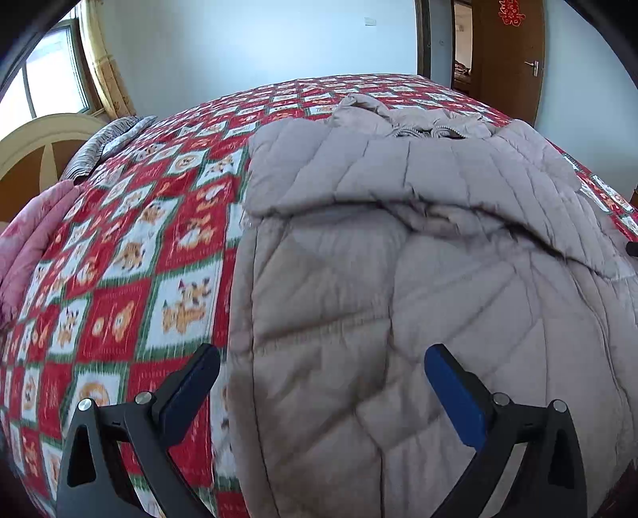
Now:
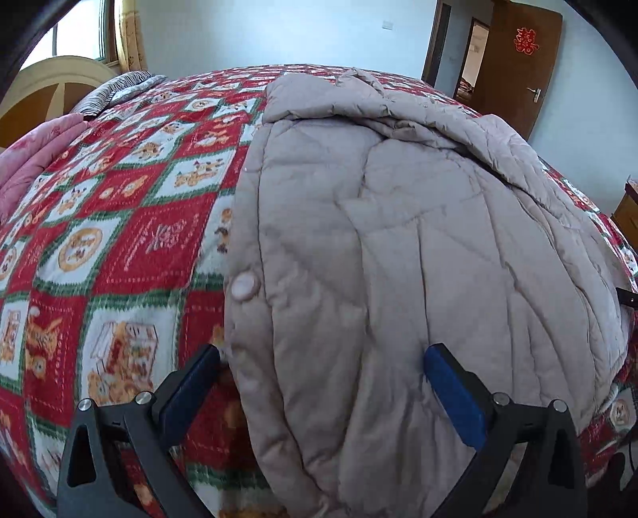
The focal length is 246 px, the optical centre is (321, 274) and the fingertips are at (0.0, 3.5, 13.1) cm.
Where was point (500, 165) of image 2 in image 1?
[557, 239]
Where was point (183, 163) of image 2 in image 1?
[167, 282]
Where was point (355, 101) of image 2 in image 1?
[366, 182]
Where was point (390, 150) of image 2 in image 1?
[423, 260]
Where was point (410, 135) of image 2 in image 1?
[450, 232]
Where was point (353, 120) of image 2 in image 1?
[365, 202]
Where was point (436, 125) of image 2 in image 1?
[483, 206]
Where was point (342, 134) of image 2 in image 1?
[352, 237]
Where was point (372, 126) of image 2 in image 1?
[393, 209]
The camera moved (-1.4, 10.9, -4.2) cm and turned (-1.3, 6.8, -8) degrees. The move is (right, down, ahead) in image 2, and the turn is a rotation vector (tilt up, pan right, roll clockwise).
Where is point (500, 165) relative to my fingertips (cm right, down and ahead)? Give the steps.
Same point in image 1: (557, 239)
Lens distortion: too large to triangulate
Depth ≈ 19.8 cm
Right of the camera ≈ 19.8 cm
Down from the camera ≈ -12.0 cm
From the fingertips = (right, down, depth) - fingertips = (19.8, -12.0, 19.8) - (0.0, 3.5, 13.1) = (19.8, -15.5, 6.7) cm
Between the fingers? no
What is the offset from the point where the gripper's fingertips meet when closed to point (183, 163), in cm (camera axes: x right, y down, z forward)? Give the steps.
Same point in image 1: (167, 282)
Lens distortion: too large to triangulate
Depth ≈ 22.6 cm
Right of the camera ≈ -15.7 cm
Down from the camera ≈ -12.7 cm
From the fingertips = (right, down, depth) - fingertips = (-15.7, -12.7, 22.6) - (0.0, 3.5, 13.1) = (-15.7, -16.2, 9.5) cm
Between the fingers? no
